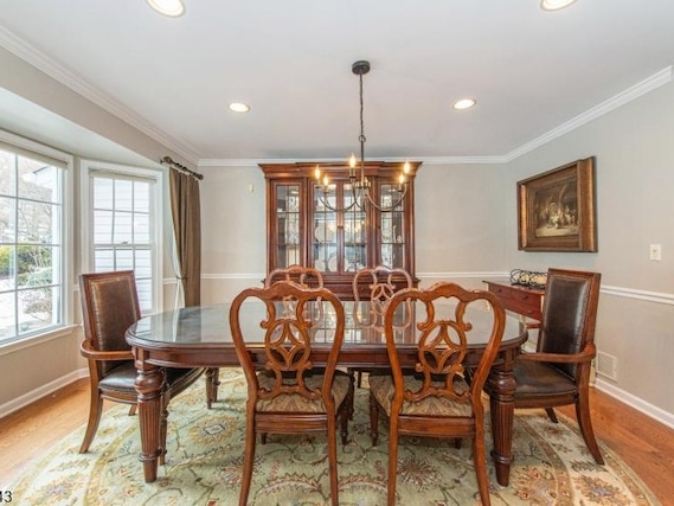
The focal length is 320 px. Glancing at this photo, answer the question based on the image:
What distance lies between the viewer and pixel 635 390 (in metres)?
2.36

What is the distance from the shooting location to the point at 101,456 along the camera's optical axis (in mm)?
1748

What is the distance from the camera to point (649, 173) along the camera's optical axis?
89.7 inches

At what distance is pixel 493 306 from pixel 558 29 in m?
1.52

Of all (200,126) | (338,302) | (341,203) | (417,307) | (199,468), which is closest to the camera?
(338,302)

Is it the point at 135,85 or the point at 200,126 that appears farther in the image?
the point at 200,126

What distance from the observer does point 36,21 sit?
5.10 feet

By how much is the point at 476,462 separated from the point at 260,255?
3.13m

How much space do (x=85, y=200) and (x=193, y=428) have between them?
7.66ft

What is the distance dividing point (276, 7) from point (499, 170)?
3.33 meters

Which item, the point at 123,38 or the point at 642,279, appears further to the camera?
the point at 642,279

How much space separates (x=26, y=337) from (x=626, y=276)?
4.66 meters

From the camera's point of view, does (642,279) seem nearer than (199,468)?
No

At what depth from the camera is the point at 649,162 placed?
2278 millimetres

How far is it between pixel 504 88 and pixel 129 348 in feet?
10.1

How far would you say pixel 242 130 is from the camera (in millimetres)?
3006

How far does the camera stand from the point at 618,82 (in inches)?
88.8

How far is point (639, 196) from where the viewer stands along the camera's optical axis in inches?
92.7

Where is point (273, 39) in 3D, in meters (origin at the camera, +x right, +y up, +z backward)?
(-0.35, 1.16, -1.71)

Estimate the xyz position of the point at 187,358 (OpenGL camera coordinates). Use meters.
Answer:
(-0.71, -0.50, -1.49)

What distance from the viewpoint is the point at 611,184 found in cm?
257

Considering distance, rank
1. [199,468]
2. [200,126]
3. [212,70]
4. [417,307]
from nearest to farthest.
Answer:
[199,468] < [212,70] < [417,307] < [200,126]

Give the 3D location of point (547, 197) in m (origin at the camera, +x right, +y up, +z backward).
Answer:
(2.09, 0.55, -3.22)
